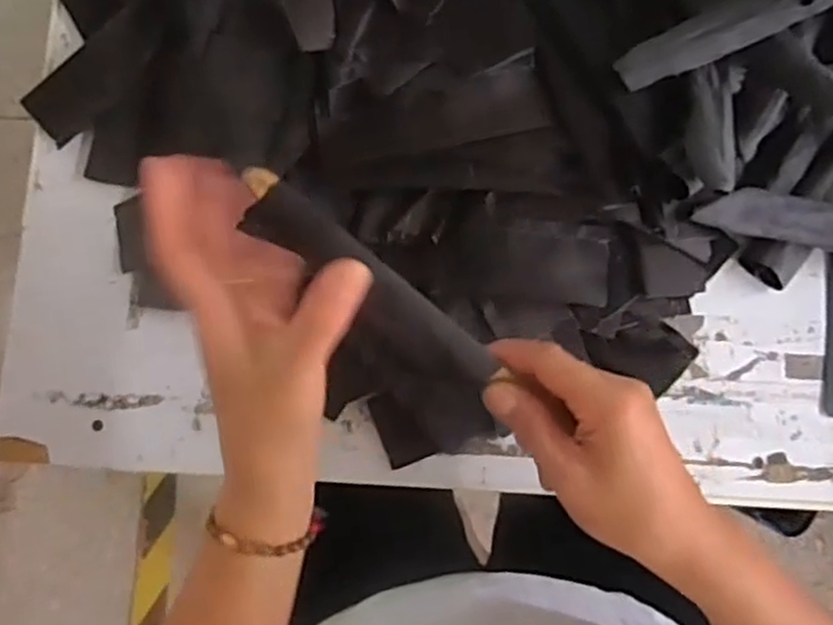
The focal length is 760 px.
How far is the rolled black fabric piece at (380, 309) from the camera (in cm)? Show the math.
Edges: (241, 175), (491, 382)
Physical size ≈ 16.6 cm
Apparent size = √((491 - 241)² + (382 - 175)²) = 325 px
Depth = focal length · physical size / apparent size = 760 · 16.6 / 325 = 38.8 cm
